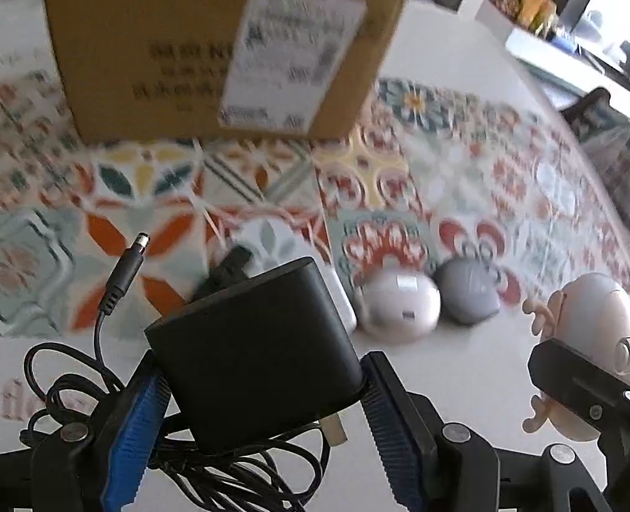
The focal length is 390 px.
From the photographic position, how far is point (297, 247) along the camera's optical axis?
276 millimetres

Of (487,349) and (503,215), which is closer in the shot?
(487,349)

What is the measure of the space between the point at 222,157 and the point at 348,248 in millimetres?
125

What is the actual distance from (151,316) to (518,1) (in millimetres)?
2806

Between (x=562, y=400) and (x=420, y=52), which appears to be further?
(x=420, y=52)

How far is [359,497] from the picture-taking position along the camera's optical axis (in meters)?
0.20

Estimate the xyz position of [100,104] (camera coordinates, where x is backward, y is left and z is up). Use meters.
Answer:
(-0.237, 0.155, 0.114)

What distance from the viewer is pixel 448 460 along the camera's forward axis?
0.07m

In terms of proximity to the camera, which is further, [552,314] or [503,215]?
[503,215]

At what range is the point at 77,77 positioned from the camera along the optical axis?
21.0 cm

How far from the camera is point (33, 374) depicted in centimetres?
18.4

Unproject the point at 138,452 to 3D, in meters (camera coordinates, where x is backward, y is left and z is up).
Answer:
(-0.077, 0.041, -0.048)

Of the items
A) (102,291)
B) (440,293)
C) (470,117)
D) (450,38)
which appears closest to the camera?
(102,291)

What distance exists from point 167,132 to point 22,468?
276 mm

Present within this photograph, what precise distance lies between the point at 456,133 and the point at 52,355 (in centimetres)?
43.3

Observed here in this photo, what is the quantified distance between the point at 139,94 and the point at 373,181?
0.20 m

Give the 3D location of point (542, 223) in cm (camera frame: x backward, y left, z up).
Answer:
(-36.9, -25.1, 3.5)

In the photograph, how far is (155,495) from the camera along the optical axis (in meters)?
0.17

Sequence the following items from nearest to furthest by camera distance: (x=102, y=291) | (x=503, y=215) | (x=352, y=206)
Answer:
(x=102, y=291) < (x=352, y=206) < (x=503, y=215)

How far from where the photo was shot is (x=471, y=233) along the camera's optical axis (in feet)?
1.08

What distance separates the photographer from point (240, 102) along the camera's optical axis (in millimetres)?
272

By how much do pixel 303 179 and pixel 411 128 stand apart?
0.15 metres

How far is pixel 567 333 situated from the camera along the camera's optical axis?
120 mm
